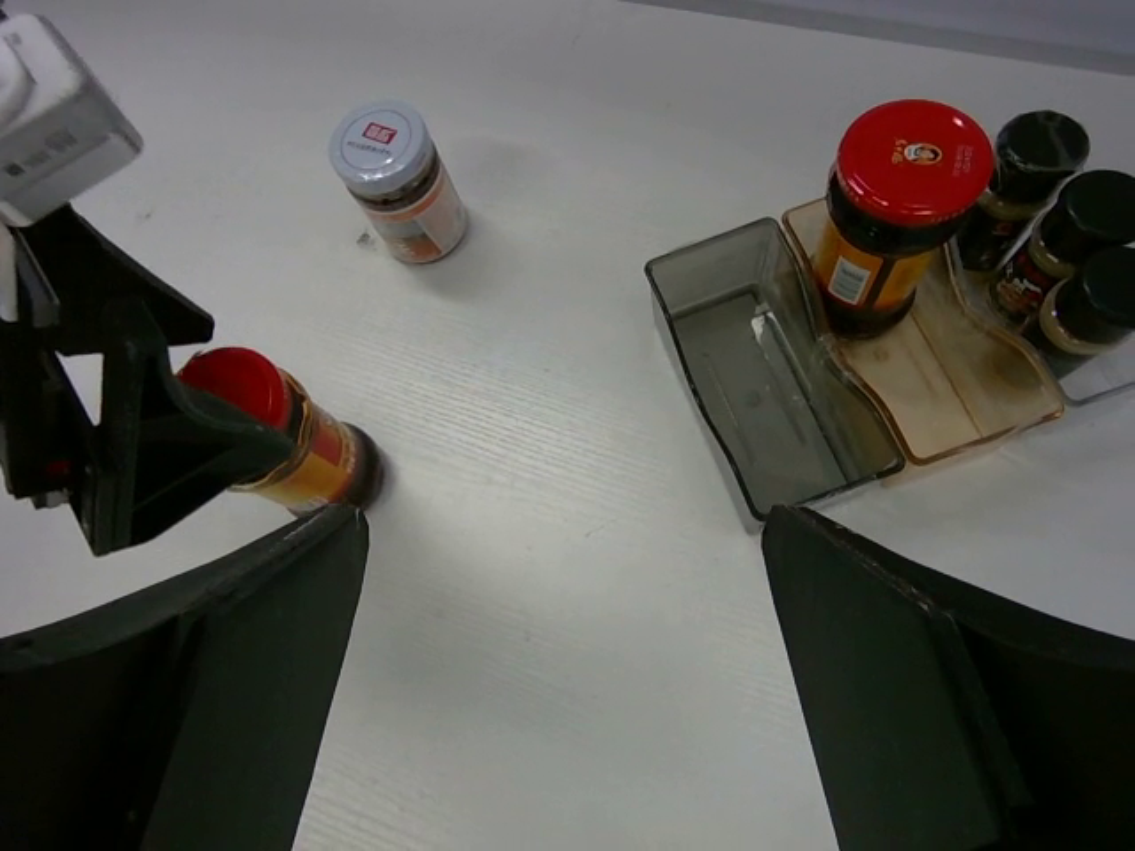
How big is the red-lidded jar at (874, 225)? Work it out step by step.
Real size ≈ 11.4 cm
Edge pixels: (824, 305), (949, 107)
Size in pixels = sqrt((949 - 824)^2 + (305 - 107)^2) = 234 px
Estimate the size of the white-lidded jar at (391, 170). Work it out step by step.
Real size ≈ 10.6 cm
Edge pixels: (360, 108), (437, 260)
Size in pixels = sqrt((437 - 360)^2 + (260 - 108)^2) = 170 px
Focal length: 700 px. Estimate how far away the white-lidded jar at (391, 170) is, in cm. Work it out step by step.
Distance = focal length * real size / size in pixels = 700 * 10.6 / 170 = 43.6 cm
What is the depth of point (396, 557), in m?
0.43
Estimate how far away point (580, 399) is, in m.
0.44
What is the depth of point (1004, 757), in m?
0.07
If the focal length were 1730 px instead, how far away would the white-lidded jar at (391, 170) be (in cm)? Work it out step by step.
Distance = focal length * real size / size in pixels = 1730 * 10.6 / 170 = 107.9 cm
